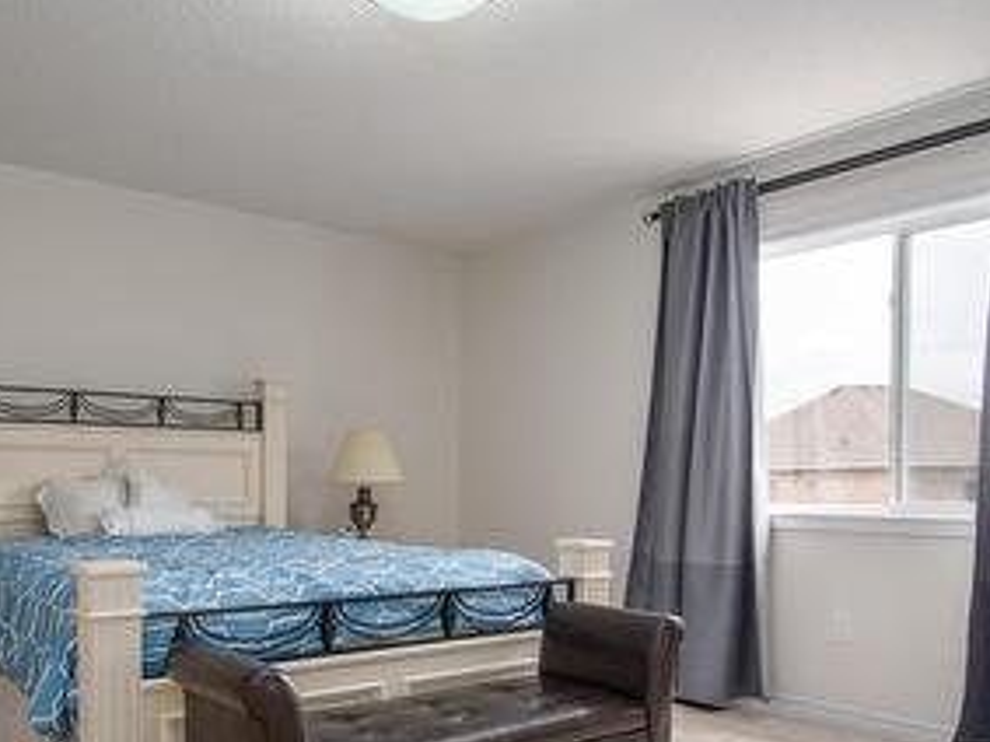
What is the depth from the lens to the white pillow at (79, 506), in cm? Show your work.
Edges: (34, 503), (125, 498)
True size across the line of sight ≈ 38.5 cm
Size in pixels = √((125 - 34)² + (503 - 498)²) = 91 px
Focal length ≈ 900 px
Depth = focal length · true size / size in pixels = 900 · 38.5 / 91 = 380.8 cm
